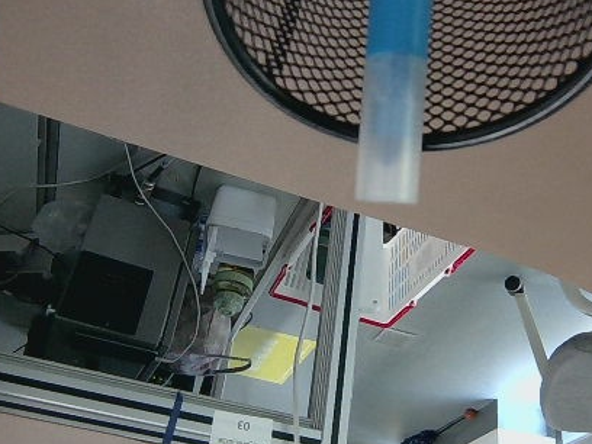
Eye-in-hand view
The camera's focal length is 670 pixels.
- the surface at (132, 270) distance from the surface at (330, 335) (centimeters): 57
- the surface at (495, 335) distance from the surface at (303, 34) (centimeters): 231
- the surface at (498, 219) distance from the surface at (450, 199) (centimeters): 3
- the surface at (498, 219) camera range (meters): 0.35
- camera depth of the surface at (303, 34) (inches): 7
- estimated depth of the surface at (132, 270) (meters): 1.44
